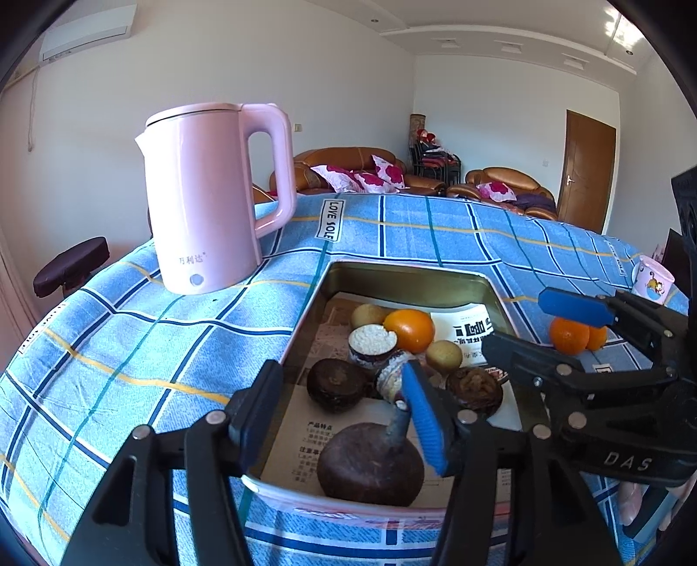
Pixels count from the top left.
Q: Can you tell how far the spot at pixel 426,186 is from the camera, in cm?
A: 305.2
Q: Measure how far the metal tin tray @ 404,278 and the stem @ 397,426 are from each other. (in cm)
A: 16.6
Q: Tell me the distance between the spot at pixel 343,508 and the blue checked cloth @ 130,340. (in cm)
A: 24.9
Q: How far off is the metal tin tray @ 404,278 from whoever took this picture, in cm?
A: 24.2
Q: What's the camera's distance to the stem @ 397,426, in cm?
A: 9.6
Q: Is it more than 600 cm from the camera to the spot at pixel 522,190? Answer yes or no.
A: no
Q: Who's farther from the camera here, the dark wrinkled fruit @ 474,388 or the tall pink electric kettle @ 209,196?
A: tall pink electric kettle
